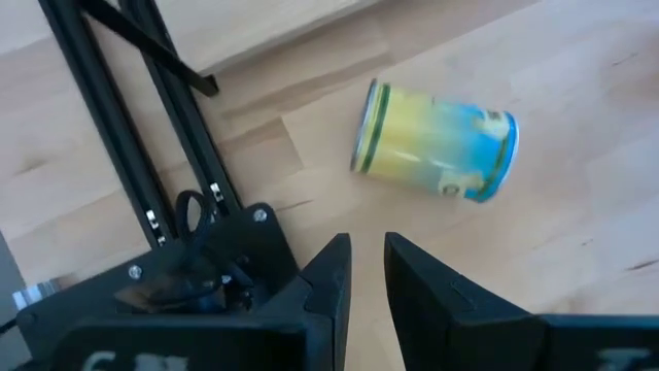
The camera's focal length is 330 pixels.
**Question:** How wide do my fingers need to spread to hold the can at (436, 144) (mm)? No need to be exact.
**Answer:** 58 millimetres

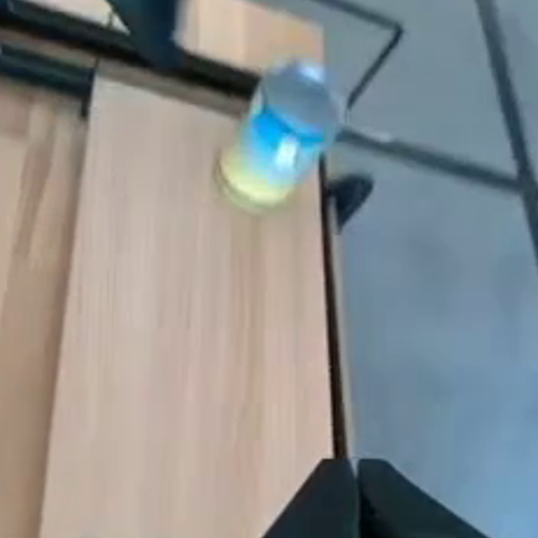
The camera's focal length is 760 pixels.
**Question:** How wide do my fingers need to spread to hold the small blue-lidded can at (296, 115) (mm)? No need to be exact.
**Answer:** 58 millimetres

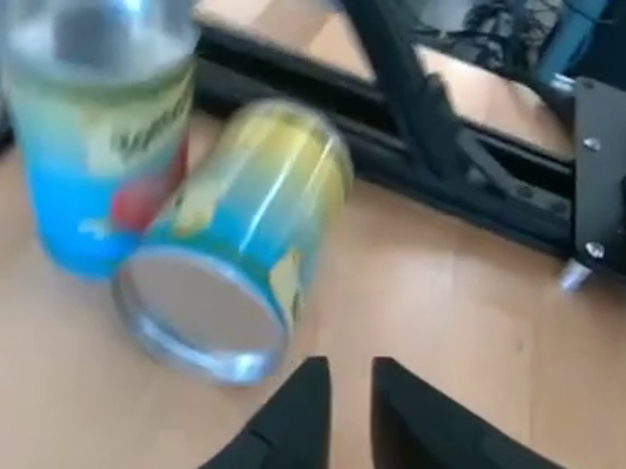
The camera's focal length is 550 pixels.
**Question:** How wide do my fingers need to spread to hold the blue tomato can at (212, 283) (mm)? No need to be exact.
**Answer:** 55 millimetres

